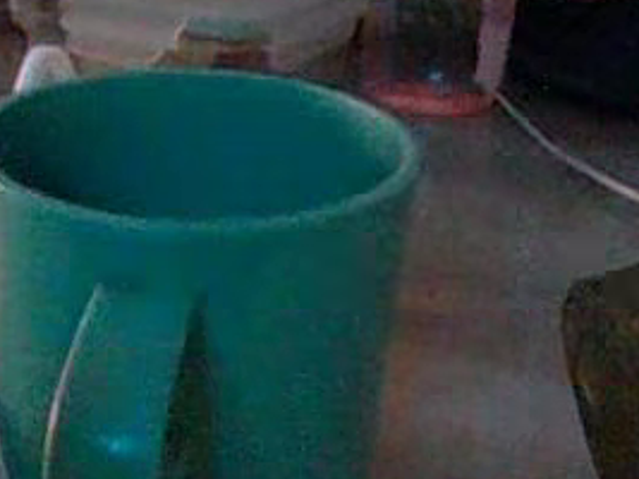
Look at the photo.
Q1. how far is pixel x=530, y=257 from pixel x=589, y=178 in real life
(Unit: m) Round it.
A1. In the real scene, pixel x=589, y=178 and pixel x=530, y=257 are separated by 0.08 m, point to point.

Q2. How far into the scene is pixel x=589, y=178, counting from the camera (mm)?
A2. From where the picture was taken, pixel x=589, y=178 is about 400 mm away.

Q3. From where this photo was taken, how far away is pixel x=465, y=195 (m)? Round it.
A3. Relative to the camera, pixel x=465, y=195 sits at a depth of 0.38 m.

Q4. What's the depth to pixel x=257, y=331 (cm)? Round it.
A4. Pixel x=257, y=331 appears at a camera distance of 14 cm.

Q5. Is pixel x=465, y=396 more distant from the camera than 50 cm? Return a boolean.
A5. false

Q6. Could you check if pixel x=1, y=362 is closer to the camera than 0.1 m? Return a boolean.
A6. false

